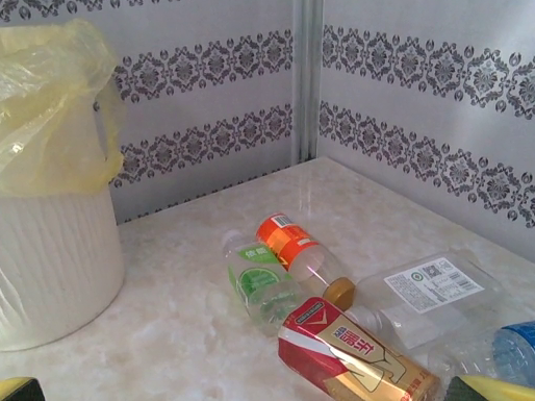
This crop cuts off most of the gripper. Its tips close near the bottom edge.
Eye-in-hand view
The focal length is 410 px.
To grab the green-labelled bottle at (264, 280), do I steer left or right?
right
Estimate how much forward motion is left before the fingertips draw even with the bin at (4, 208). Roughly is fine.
roughly 272 millimetres
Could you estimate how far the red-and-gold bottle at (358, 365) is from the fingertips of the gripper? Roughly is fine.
roughly 281 millimetres
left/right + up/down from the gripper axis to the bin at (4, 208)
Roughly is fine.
left 213 millimetres, down 58 millimetres
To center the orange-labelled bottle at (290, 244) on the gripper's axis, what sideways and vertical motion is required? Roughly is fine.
right 59 millimetres, down 148 millimetres
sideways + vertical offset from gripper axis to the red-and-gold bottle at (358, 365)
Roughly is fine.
right 98 millimetres, down 173 millimetres
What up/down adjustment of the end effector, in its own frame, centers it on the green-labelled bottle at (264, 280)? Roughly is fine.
down 162 millimetres
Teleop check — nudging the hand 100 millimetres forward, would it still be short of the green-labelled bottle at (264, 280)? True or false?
true
